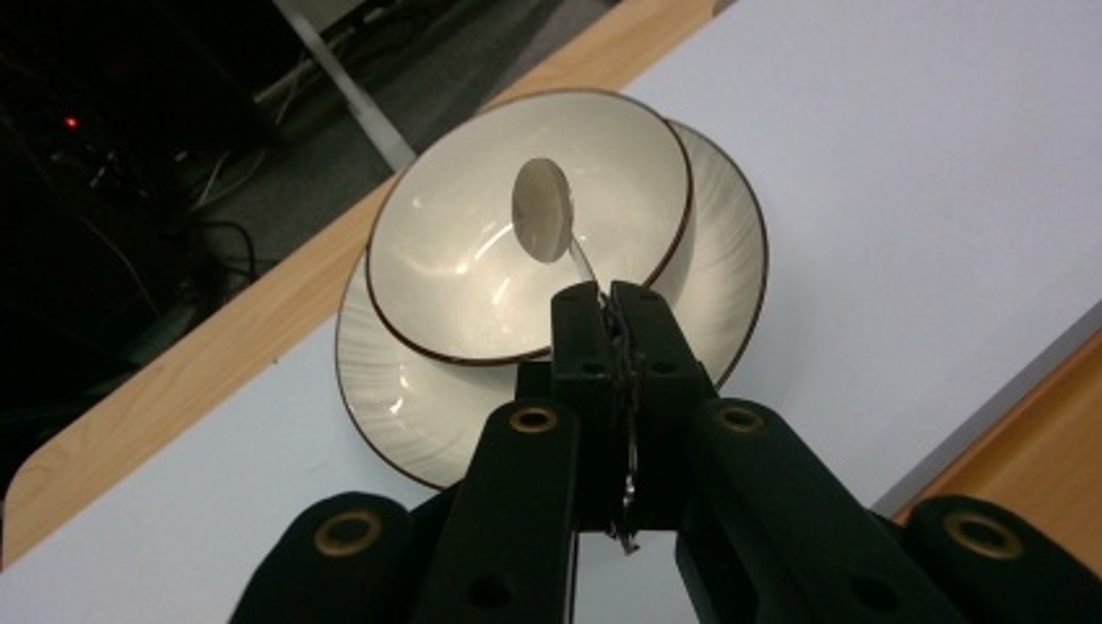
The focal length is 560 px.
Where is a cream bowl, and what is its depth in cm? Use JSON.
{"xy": [461, 292], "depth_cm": 22.3}
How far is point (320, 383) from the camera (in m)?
0.275
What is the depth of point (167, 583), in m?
0.246
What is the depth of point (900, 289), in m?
0.202
